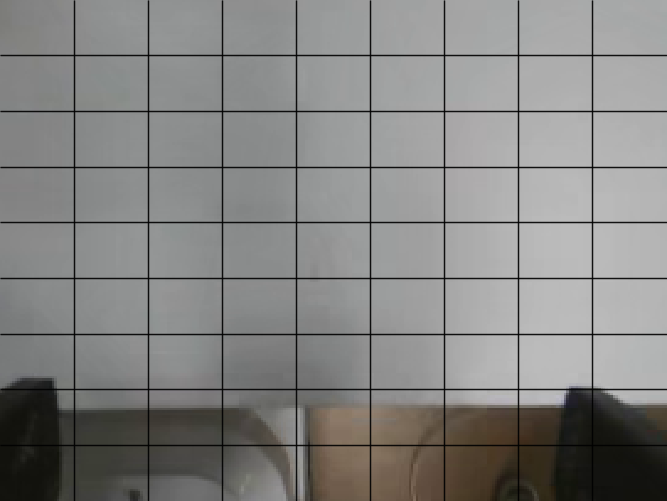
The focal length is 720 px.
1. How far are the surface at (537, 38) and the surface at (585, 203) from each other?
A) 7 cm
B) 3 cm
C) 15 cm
A)
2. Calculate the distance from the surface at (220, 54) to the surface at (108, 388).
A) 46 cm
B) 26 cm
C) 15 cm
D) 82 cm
C)
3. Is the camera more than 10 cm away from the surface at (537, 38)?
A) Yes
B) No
A)
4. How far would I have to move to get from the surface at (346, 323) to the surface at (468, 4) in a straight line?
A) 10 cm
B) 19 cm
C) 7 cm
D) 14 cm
D)
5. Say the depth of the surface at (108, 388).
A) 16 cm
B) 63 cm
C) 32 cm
C)
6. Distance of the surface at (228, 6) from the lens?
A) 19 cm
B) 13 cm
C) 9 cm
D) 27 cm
D)
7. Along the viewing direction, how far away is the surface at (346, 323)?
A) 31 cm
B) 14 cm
A)
